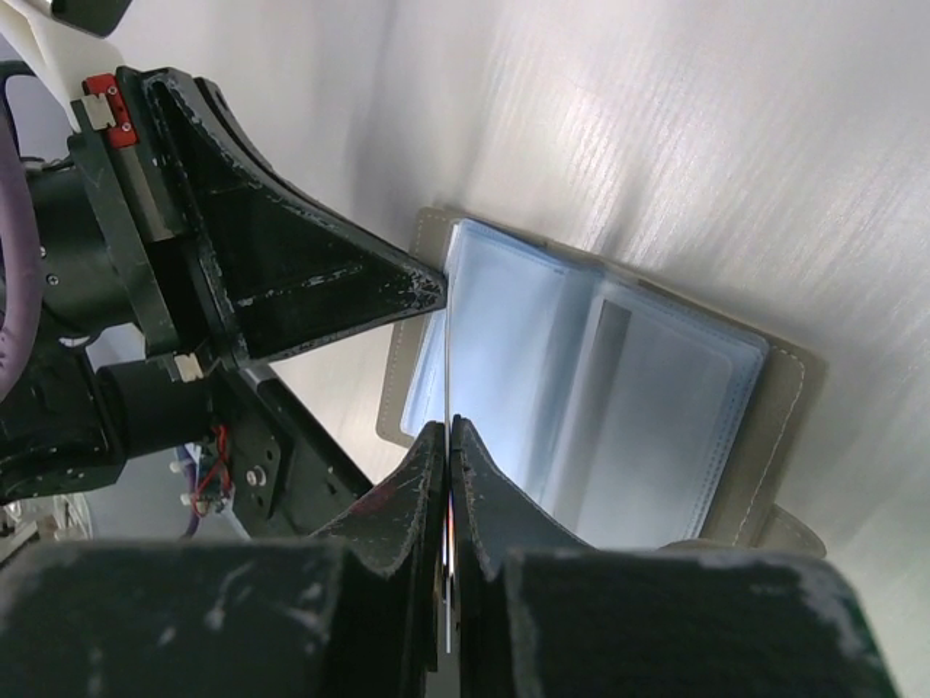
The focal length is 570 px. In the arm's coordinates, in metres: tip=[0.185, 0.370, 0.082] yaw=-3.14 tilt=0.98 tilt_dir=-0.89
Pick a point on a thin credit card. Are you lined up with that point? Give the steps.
Thin credit card: at (449, 342)
Going straight down, the gripper lands at: (572, 392)
Gap right in the picture ≈ -0.058 m
Gap up in the picture ≈ 0.010 m
Picture right, in the arm's axes = (cos(yaw), sin(yaw)) = (cos(-3.14), sin(-3.14)) = (-1.000, -0.002)
Picture up, in the arm's axes = (-sin(yaw), cos(yaw)) = (0.002, -1.000)
Move = gap right × picture right + gap up × picture up = -0.058 × (-1.000, -0.002) + 0.010 × (0.002, -1.000) = (0.058, -0.010) m
Goal = tip + move = (0.185, 0.370) + (0.058, -0.010) = (0.243, 0.360) m
Distance to move = √(0.058² + (-0.010)²) = 0.059 m
Lined up (within 0.02 m)? 0.059 ≥ 0.02, so no
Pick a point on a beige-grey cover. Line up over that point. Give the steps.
Beige-grey cover: at (625, 415)
Going straight down, the gripper lands at: (572, 392)
Gap right in the picture ≈ 0.019 m
Gap up in the picture ≈ -0.005 m
Picture right, in the arm's axes = (cos(yaw), sin(yaw)) = (cos(-3.14), sin(-3.14)) = (-1.000, -0.002)
Picture up, in the arm's axes = (-sin(yaw), cos(yaw)) = (0.002, -1.000)
Move = gap right × picture right + gap up × picture up = 0.019 × (-1.000, -0.002) + (-0.005) × (0.002, -1.000) = (-0.019, 0.005) m
Goal = tip + move = (0.185, 0.370) + (-0.019, 0.005) = (0.166, 0.375) m
Distance to move = √((-0.019)² + 0.005²) = 0.01965 m
Lined up before moving (within 0.02 m)? 0.01965 < 0.02, so yes
